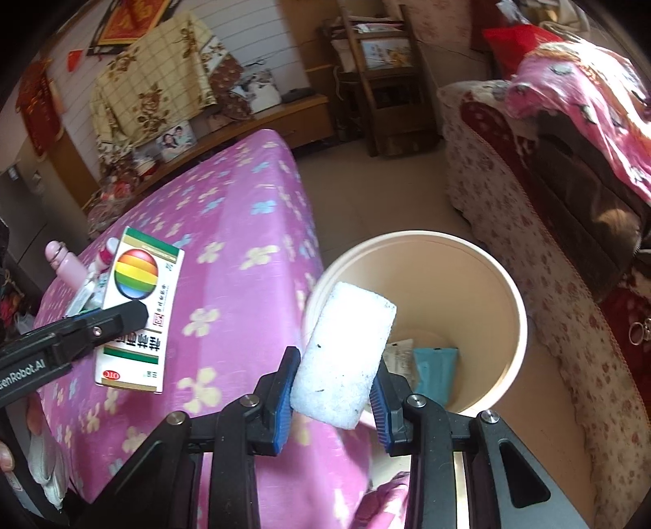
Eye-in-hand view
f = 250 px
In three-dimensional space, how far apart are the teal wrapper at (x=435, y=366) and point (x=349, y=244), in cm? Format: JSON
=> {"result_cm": 56.5}
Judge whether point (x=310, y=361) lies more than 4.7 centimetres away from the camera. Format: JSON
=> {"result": true}
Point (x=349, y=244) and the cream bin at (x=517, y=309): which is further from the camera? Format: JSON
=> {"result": "point (x=349, y=244)"}
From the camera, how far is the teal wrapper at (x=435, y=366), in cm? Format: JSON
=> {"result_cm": 42.1}
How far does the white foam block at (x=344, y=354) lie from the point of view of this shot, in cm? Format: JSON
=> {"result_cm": 9.2}
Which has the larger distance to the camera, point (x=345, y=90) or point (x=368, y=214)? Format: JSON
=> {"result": "point (x=345, y=90)"}
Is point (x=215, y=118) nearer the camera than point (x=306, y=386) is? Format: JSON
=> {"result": false}
